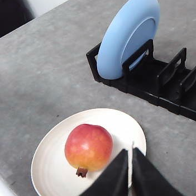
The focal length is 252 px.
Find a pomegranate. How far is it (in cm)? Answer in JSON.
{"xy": [87, 146], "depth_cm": 39.2}
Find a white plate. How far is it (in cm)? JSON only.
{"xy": [58, 172], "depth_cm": 44.1}
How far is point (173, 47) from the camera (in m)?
0.66
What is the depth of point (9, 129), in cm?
54.7
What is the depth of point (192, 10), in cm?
78.1
